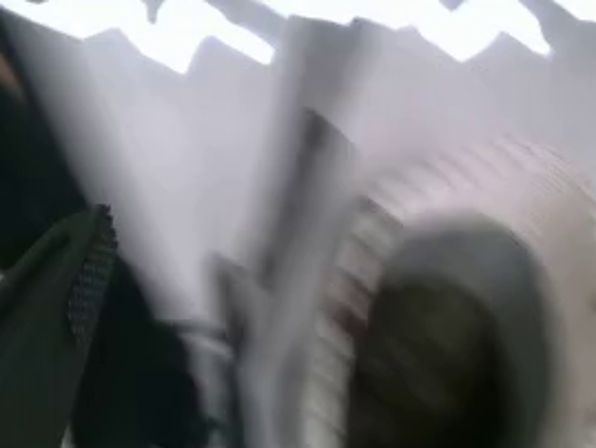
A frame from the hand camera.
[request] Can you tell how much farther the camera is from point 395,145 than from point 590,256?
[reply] approx. 1.8 ft
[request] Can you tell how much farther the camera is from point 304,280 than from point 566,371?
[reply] approx. 1.3 ft
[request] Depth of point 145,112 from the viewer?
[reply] approx. 4.3 ft
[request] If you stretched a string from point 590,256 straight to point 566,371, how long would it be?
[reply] approx. 0.5 ft
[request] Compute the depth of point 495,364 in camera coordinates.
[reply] approx. 3.5 ft
